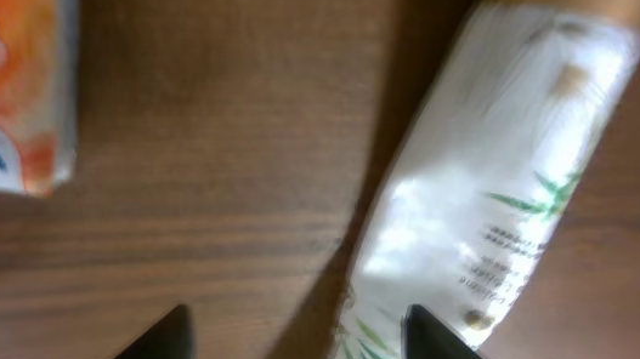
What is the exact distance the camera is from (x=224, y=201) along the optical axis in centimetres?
14.6

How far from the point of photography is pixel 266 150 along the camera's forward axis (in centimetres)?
14.5

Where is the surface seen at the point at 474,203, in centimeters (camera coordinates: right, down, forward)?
(5.3, 0.8, 13.9)

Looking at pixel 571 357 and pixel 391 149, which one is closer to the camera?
pixel 391 149

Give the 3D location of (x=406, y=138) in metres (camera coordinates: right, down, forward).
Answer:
(0.034, -0.016, 0.158)

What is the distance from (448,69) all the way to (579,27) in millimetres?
38

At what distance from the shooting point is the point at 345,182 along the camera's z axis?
159 millimetres

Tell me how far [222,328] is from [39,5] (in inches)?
5.13

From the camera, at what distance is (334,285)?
17.3 centimetres

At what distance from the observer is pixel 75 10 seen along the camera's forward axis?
10.9 centimetres

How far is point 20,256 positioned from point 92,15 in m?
0.086

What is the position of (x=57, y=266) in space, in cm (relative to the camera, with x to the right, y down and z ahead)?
(-9.4, 3.1, 13.4)

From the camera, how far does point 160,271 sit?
0.481 feet

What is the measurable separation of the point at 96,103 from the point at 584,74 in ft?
0.492

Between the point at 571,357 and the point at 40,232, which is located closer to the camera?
the point at 40,232

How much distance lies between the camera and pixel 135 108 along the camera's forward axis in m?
0.127

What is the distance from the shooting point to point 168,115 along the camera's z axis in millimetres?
131

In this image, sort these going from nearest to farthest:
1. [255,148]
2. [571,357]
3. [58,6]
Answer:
1. [58,6]
2. [255,148]
3. [571,357]

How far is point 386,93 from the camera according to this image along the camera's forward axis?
152 mm

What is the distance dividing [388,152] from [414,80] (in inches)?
1.15

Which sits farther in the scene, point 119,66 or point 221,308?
point 221,308

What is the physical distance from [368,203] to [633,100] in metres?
0.135

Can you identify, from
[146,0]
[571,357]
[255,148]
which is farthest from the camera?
[571,357]
